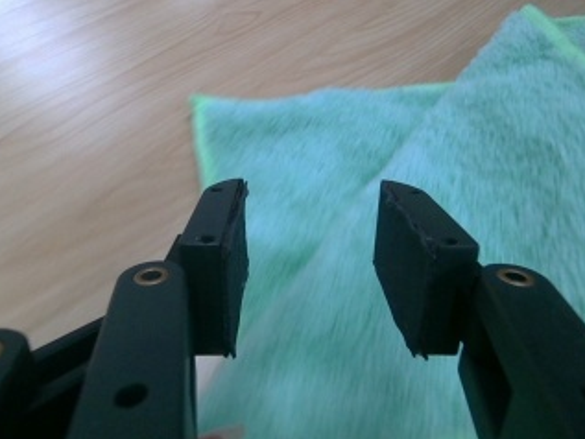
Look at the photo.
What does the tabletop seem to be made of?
It looks like wood or a wood-grain laminate.
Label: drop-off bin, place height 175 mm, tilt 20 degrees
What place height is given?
175 mm
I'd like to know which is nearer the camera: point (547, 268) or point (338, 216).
point (547, 268)
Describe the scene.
A fuzzy, pale blue-green cloth with a brighter green edge lies on a light wood-grain surface. Two dark gripper fingers reach in from the bottom of the view, held apart above the cloth. The cloth has a fold or overlap running across it.
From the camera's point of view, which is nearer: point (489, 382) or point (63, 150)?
point (489, 382)
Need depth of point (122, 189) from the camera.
approx. 16.0 centimeters
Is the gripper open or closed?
It is open.
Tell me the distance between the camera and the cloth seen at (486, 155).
approx. 15.6 centimeters
